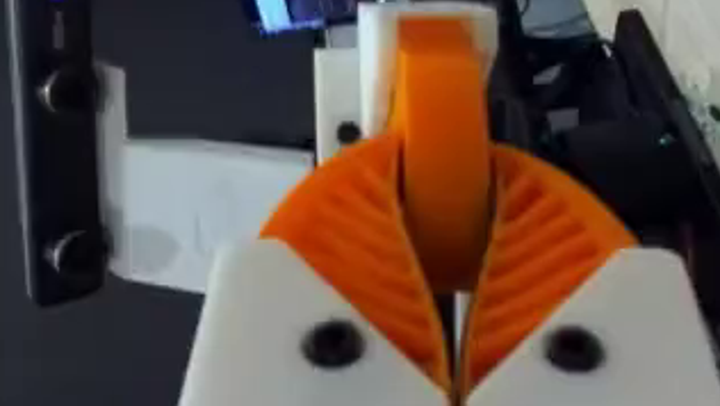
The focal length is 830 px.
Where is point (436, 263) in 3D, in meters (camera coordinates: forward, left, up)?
(0.176, -0.016, -0.012)

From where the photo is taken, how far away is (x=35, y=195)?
0.33 metres

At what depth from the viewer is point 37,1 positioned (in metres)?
0.31

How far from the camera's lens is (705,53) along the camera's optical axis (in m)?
0.41

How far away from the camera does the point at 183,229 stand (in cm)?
33.2

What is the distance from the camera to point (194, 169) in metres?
0.33

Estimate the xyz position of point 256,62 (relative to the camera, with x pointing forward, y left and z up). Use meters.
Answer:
(3.333, 0.410, 0.562)

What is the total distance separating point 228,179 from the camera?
1.061 ft

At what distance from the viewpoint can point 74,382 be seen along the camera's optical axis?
2826 millimetres

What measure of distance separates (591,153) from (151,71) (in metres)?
3.07

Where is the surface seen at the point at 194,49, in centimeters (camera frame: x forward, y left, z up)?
(336.4, 65.7, 62.0)

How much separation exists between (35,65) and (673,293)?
0.838 feet

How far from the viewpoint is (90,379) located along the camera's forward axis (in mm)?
2830

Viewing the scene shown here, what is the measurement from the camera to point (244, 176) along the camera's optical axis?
1.053 ft

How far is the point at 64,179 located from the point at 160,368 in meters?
2.62
